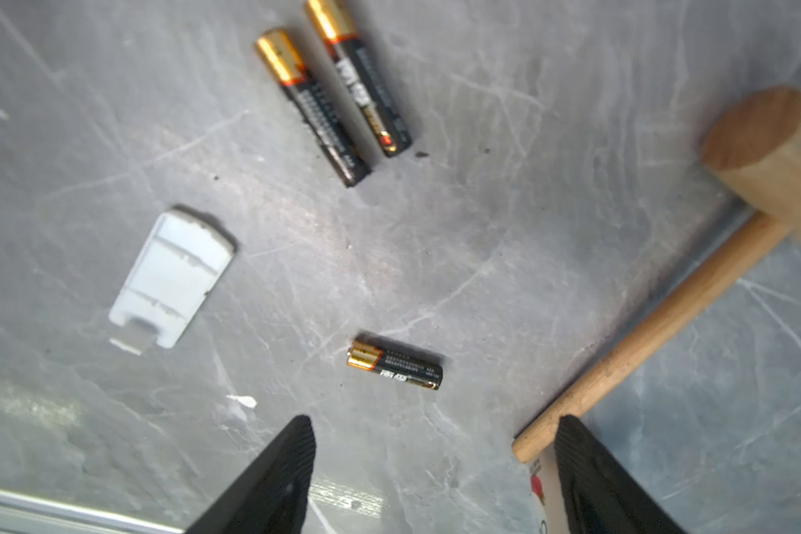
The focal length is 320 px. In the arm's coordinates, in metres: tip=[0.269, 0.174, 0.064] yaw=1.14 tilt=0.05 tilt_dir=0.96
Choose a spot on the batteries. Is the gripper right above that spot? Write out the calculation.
Batteries: at (359, 73)
Going straight down, the gripper lands at: (430, 313)
Gap right in the image ≈ -0.019 m
Gap up in the image ≈ 0.087 m
Image right, in the arm's axes = (cos(yaw), sin(yaw)) = (cos(1.14), sin(1.14)) = (0.418, 0.909)
Image up, in the arm's axes = (-sin(yaw), cos(yaw)) = (-0.909, 0.418)
Move = gap right × image right + gap up × image up = -0.019 × (0.418, 0.909) + 0.087 × (-0.909, 0.418) = (-0.087, 0.019) m
New position = tip + move = (0.269, 0.174) + (-0.087, 0.019) = (0.182, 0.193) m
Length of the move = √((-0.087)² + 0.019²) = 0.089 m
Lined up (within 0.02 m)? 0.089 ≥ 0.02, so no
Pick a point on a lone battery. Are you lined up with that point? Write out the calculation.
Lone battery: at (394, 365)
Going straight down, the gripper lands at: (430, 313)
Gap right in the image ≈ -0.016 m
Gap up in the image ≈ -0.022 m
Image right, in the arm's axes = (cos(yaw), sin(yaw)) = (cos(1.14), sin(1.14)) = (0.418, 0.909)
Image up, in the arm's axes = (-sin(yaw), cos(yaw)) = (-0.909, 0.418)
Move = gap right × image right + gap up × image up = -0.016 × (0.418, 0.909) + (-0.022) × (-0.909, 0.418) = (0.013, -0.024) m
New position = tip + move = (0.269, 0.174) + (0.013, -0.024) = (0.282, 0.150) m
Length of the move = √(0.013² + (-0.024)²) = 0.027 m
Lined up (within 0.02 m)? 0.027 ≥ 0.02, so no
